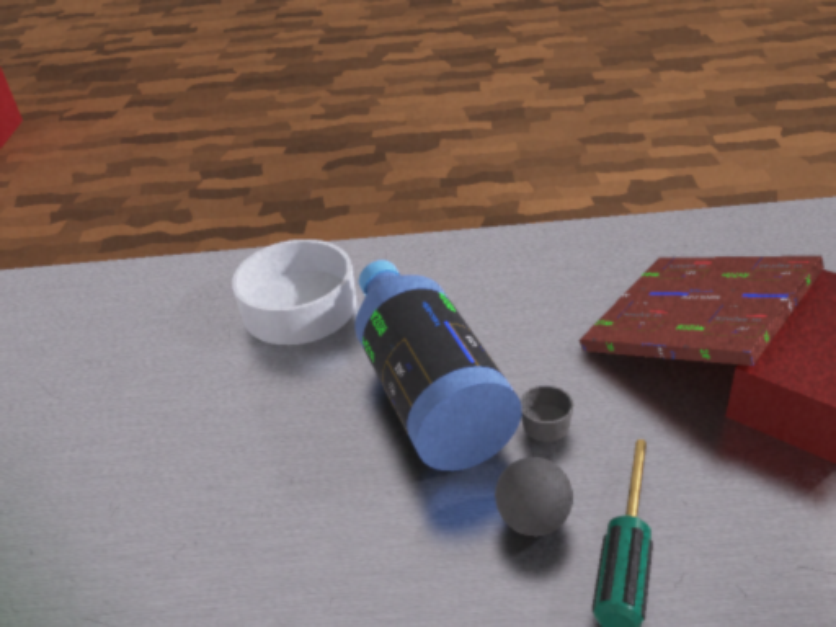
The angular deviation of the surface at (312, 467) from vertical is 90°.
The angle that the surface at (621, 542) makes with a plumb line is 82°.
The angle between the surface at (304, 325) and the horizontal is 89°.
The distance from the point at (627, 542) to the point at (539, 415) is 5 in.
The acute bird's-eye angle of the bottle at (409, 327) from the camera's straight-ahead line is 17°.
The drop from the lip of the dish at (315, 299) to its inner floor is 1 in.
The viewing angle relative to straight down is 51°.
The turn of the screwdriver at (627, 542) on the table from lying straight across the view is 73°.
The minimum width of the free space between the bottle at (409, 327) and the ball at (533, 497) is 1 in.
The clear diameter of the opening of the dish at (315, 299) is 3 in.
